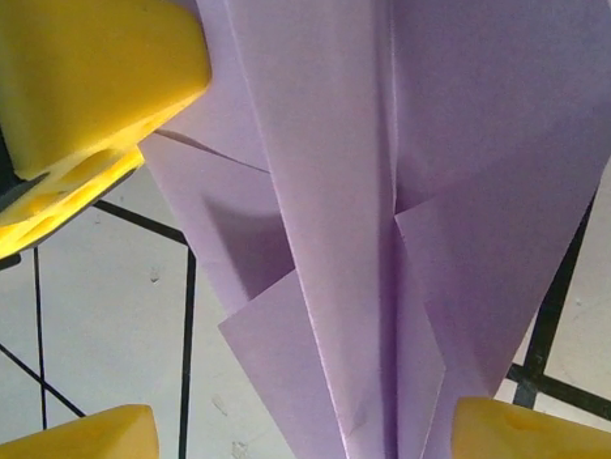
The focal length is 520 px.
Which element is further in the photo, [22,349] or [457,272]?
[22,349]

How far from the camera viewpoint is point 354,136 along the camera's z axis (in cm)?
9.8

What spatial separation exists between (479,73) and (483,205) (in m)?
0.02

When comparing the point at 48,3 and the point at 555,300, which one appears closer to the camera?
the point at 48,3

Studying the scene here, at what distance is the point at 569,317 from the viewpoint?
3.83 inches

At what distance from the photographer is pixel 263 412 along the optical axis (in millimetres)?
152

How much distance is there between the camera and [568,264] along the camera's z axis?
9.6 cm

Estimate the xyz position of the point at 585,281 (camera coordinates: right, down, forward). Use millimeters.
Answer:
(51, 10, 95)

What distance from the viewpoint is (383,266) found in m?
0.10

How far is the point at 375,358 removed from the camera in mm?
104

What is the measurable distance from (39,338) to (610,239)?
0.23 metres

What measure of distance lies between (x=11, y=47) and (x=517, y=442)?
9.1 centimetres

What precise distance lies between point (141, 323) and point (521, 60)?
146 millimetres

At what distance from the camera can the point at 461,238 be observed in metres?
0.10

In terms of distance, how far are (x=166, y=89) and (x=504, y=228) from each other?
6.7 cm

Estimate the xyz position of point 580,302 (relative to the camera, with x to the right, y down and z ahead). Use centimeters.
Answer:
(5.1, 1.3, 9.6)

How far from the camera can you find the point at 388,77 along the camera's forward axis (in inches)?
3.99

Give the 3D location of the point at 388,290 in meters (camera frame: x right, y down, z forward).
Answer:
(0.017, 0.012, 0.104)

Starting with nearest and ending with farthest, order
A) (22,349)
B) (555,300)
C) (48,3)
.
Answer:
1. (48,3)
2. (555,300)
3. (22,349)

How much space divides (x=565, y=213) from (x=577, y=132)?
0.57 inches

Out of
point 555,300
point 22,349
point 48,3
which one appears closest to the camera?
point 48,3

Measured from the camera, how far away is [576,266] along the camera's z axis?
95mm

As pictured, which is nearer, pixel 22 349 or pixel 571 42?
pixel 571 42
